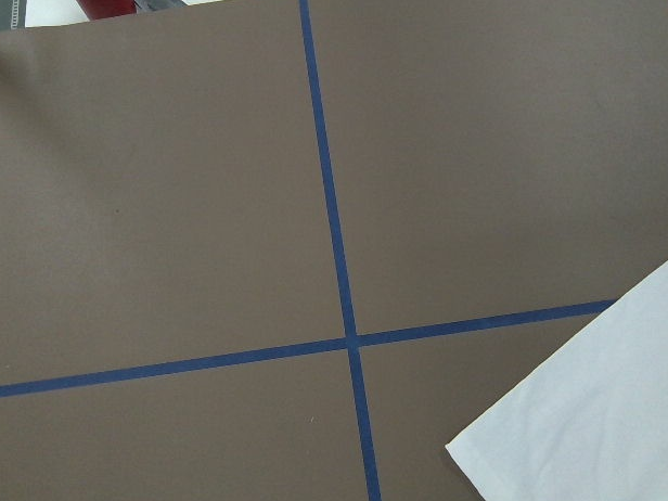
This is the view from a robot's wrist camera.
Using depth, how far is pixel column 264, row 131 from pixel column 453, row 127 (cm)?
19.2 cm
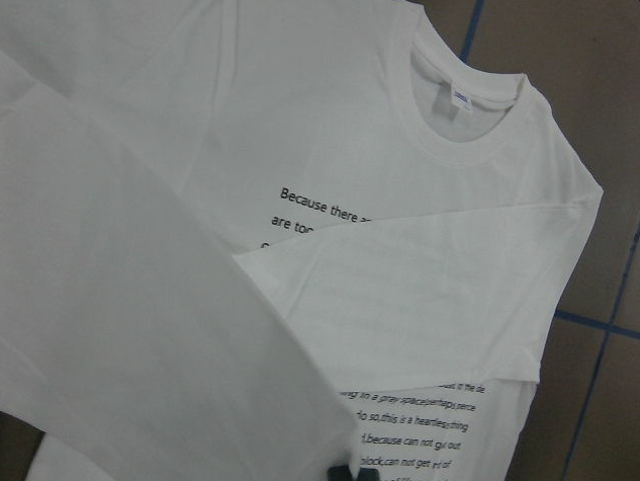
Using depth, how far is pixel column 377, row 382 from pixel column 192, row 387 (cm)?
26.7 cm
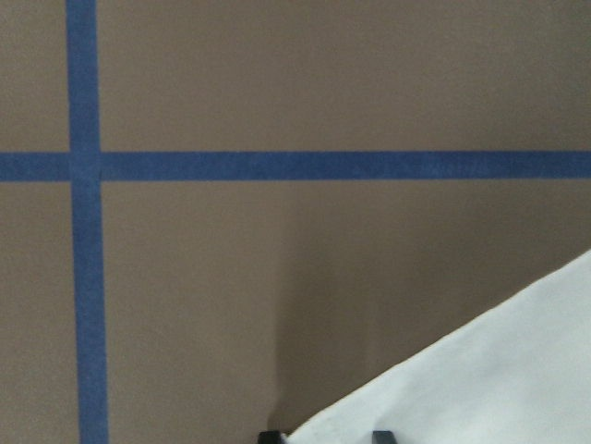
Using depth, how far is pixel column 454, row 172 from pixel column 349, row 23 (cm)?
6.4 cm
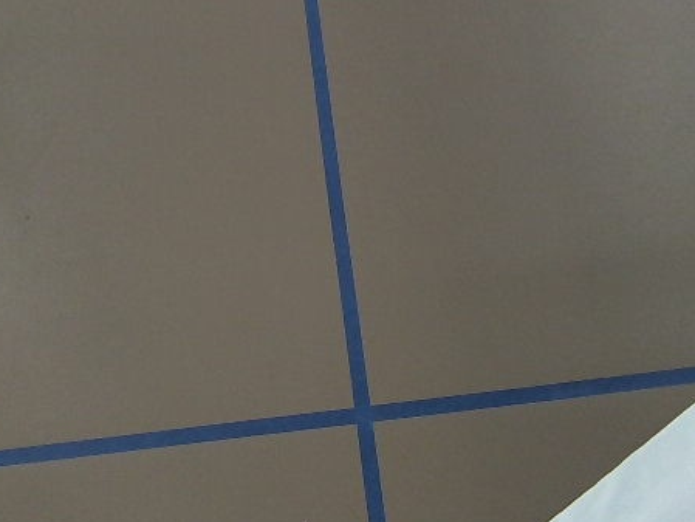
Using depth, how far is pixel column 126, row 127 from pixel column 180, row 383 (cm)?
18.9 cm
